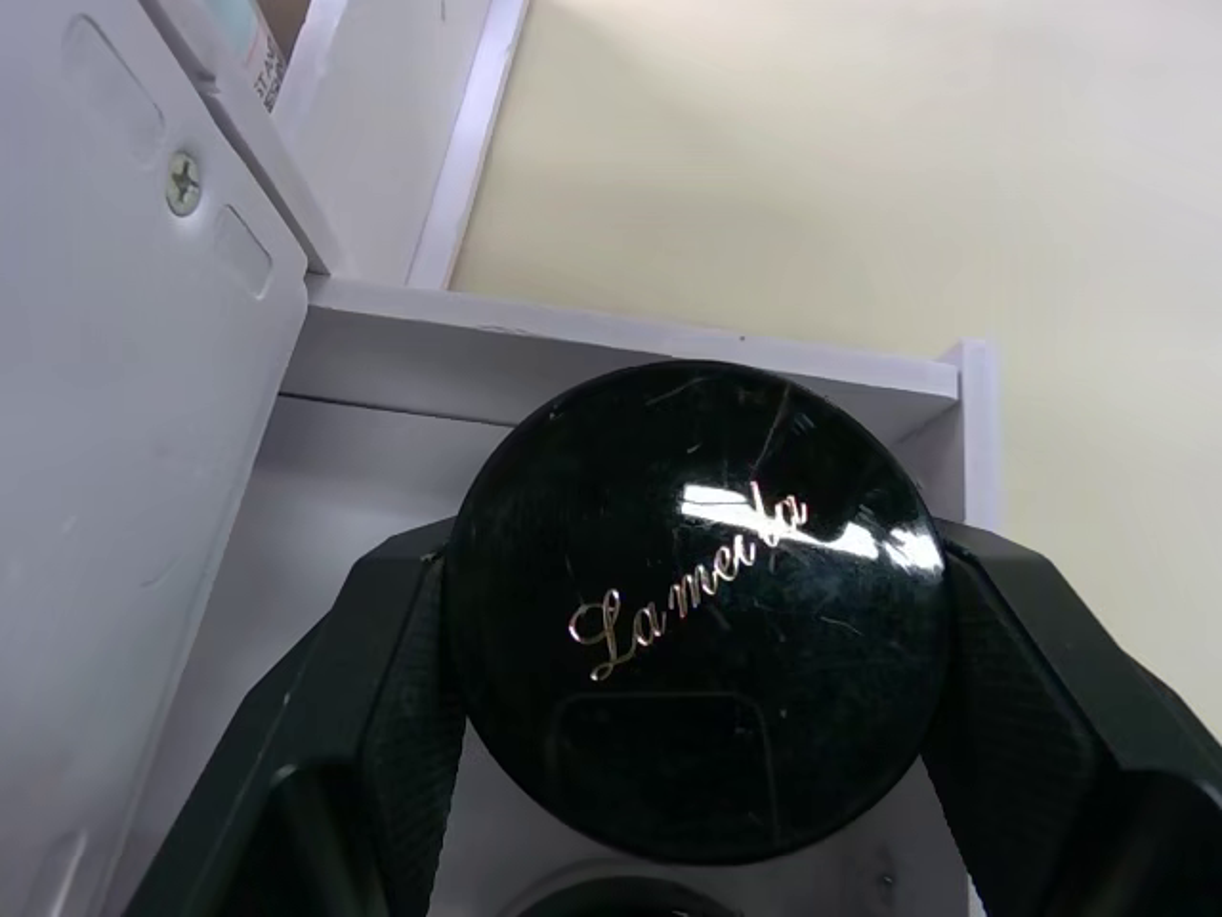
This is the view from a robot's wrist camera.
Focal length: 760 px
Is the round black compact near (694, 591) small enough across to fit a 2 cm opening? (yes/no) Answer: No.
